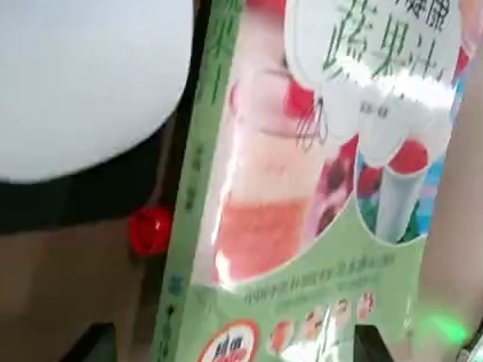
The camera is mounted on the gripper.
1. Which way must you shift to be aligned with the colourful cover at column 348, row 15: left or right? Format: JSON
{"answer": "right"}
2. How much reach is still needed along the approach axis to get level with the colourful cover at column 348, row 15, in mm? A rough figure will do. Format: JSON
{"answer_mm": 12}
